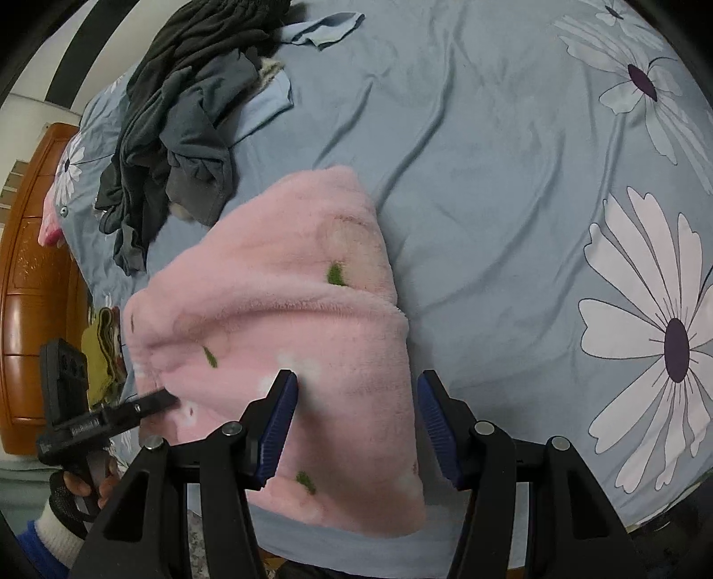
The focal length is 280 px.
Of pixel 409,297 and pixel 310,272, the camera is closer to pixel 310,272.
Going straight from pixel 346,262 to pixel 409,297 covers 0.06m.
Of pixel 487,337 and pixel 317,401, the more remote from the camera is pixel 487,337.
Measured from the camera, pixel 478,464 is 0.06m away.
The camera sees pixel 346,262 at a depth of 0.15m.
Seen from the camera, pixel 543,113 lies at a depth of 0.15m.
